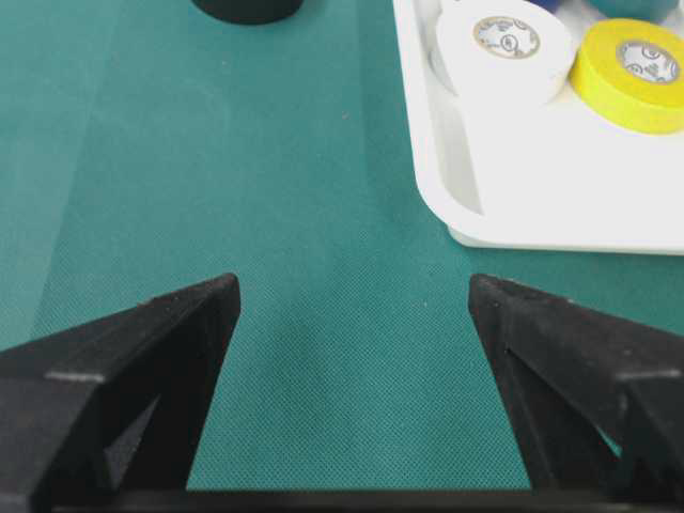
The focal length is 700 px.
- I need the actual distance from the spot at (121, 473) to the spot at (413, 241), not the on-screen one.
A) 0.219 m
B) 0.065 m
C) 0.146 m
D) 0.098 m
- A) 0.219 m
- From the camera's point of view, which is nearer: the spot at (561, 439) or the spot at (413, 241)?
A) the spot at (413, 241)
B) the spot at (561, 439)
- B) the spot at (561, 439)
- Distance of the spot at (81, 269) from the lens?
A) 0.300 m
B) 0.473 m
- A) 0.300 m
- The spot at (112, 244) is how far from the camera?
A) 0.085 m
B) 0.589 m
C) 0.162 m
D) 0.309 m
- D) 0.309 m
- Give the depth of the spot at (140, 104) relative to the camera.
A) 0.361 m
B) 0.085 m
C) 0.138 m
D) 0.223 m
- A) 0.361 m
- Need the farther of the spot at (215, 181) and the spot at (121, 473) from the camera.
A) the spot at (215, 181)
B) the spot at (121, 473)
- A) the spot at (215, 181)
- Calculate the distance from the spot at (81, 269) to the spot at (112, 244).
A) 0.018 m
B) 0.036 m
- A) 0.018 m
